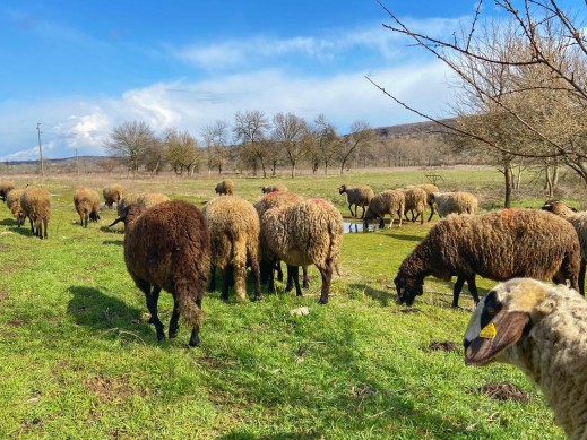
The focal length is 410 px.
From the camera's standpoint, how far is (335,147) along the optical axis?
241 feet

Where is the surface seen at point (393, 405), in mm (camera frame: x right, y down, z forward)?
(1020, 1897, 4196)

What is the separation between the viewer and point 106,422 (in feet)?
13.2

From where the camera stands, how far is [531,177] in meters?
44.6

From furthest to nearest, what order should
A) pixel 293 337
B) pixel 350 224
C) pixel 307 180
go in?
pixel 307 180, pixel 350 224, pixel 293 337

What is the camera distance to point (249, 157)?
2894 inches

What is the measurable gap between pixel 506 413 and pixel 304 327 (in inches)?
120

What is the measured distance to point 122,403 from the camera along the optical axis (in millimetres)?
4356

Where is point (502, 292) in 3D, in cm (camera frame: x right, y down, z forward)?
(142, 49, 276)

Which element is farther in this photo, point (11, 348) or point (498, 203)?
point (498, 203)

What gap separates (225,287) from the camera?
8347 millimetres

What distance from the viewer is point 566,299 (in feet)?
8.60

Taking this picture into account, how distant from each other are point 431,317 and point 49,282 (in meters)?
8.01

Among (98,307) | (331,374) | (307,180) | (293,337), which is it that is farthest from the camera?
(307,180)

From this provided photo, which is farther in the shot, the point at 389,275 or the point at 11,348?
the point at 389,275

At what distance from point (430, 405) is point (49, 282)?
8342 millimetres

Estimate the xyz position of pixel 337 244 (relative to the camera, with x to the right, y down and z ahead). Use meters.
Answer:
(0.91, 0.51, 8.45)

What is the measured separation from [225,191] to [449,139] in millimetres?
20919

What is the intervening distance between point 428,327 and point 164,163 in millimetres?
79028

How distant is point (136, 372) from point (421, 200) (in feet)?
68.0

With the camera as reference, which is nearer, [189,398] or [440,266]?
[189,398]

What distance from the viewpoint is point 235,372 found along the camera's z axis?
16.3 feet

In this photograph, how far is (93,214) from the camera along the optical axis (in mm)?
21200
